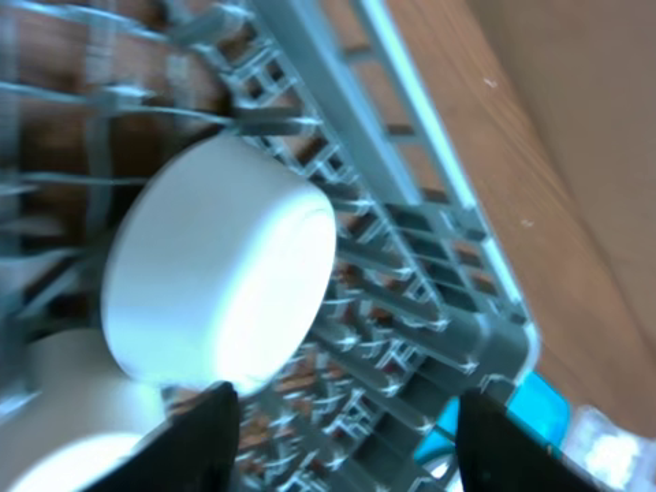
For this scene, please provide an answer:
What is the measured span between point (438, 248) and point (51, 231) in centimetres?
25.9

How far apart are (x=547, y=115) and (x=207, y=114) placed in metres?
0.346

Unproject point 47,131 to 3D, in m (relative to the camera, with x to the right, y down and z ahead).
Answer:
(-0.138, -0.056, 0.224)

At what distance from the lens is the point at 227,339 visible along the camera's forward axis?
0.172 metres

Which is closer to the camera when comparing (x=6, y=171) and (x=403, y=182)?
(x=6, y=171)

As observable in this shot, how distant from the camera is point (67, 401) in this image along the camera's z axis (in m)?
0.181

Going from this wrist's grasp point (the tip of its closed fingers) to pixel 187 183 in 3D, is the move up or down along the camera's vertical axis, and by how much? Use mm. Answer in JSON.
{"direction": "up", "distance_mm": 59}

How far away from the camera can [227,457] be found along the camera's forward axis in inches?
3.24

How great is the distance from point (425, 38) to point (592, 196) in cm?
30.0

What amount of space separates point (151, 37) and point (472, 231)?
0.233m

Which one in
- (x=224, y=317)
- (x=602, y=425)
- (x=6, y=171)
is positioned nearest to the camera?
(x=224, y=317)

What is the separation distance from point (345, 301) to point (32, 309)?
20.3 cm

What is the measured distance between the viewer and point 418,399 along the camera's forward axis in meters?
0.391

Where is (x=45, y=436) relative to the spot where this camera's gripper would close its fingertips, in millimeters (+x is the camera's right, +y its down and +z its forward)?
(-110, 38, 76)

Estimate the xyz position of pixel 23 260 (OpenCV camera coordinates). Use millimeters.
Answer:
(-150, 7, 225)

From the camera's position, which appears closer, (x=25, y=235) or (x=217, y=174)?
(x=217, y=174)

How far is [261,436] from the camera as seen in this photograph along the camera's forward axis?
12.66 inches

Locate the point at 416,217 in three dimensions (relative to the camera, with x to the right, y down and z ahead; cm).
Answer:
(6.8, -2.1, 33.9)

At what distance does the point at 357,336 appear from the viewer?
0.354 metres

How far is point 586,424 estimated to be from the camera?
69.0 cm

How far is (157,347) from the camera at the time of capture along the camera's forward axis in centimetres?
18.2

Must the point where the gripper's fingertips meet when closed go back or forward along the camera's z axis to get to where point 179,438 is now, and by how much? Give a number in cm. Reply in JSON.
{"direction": "back", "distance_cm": 2.7}

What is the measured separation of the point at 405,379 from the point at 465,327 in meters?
0.073

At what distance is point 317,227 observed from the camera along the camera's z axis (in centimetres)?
19.6

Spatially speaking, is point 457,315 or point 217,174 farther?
point 457,315

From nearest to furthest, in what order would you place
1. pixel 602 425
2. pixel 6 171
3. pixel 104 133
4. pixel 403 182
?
1. pixel 6 171
2. pixel 104 133
3. pixel 403 182
4. pixel 602 425

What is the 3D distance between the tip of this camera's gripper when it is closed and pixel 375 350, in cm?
29.1
